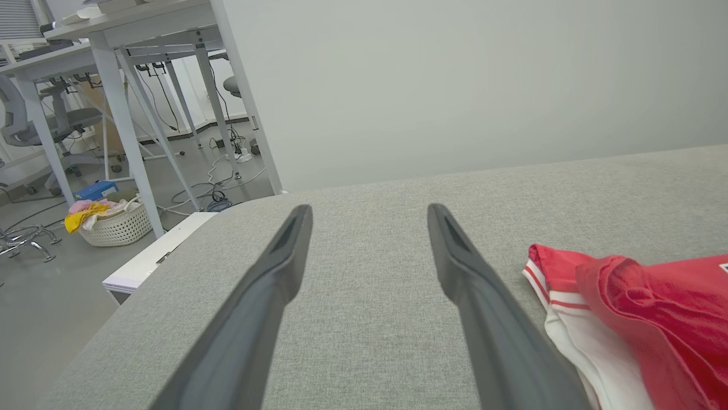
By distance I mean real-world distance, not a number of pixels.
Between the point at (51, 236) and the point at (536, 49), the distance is 2.317 m.
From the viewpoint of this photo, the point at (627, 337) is 0.172 m away.
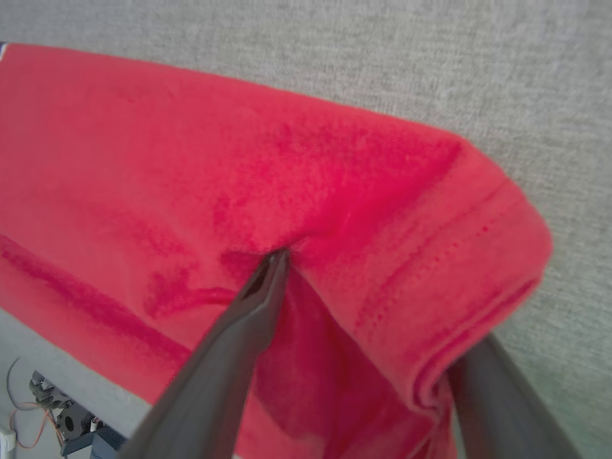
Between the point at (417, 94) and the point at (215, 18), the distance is 0.077 m.
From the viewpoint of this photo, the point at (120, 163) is 0.135 m away.
